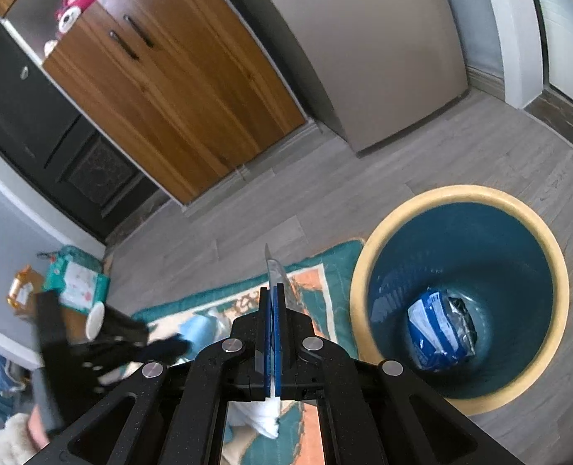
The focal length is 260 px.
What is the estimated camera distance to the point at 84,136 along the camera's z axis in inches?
41.13

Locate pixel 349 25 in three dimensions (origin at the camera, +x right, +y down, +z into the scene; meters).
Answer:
(0.166, -0.512, 0.466)

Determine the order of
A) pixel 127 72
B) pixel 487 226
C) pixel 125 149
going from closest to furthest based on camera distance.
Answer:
pixel 487 226, pixel 127 72, pixel 125 149

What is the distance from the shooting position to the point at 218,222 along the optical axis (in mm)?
946

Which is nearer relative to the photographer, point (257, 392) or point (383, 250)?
point (257, 392)

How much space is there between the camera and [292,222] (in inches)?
29.81

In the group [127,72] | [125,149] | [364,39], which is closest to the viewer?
[364,39]

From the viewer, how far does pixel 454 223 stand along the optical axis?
292 mm

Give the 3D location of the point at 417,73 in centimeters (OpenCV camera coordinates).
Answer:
(40.2, -47.6, 58.6)

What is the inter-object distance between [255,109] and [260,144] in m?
0.140

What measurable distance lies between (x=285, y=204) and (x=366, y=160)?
29.5 cm

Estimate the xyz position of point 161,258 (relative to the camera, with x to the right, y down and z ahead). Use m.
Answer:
(-0.552, 0.116, 1.029)

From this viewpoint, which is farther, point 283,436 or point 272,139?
point 272,139

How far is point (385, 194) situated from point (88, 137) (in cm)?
152.2

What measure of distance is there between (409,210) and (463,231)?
0.327 feet

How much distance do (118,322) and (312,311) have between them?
364 mm

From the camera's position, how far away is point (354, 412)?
49 mm

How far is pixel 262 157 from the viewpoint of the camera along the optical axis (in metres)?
0.940

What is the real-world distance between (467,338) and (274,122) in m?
0.852

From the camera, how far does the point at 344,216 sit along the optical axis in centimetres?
67.5

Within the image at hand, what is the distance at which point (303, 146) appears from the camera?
0.934m

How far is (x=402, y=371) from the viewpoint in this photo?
0.207 feet

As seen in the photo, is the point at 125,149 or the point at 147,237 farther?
the point at 147,237
